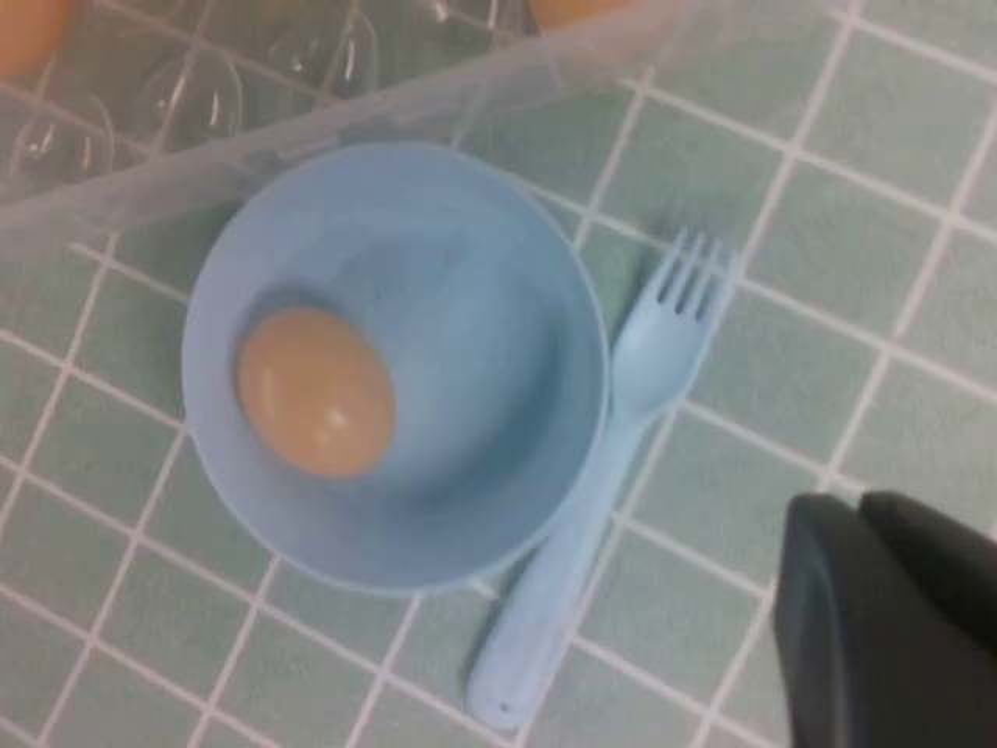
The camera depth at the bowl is 29.6 centimetres.
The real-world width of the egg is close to 4.2 centimetres.
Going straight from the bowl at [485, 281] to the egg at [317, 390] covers 6.5 centimetres.
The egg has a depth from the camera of 26.9 centimetres.
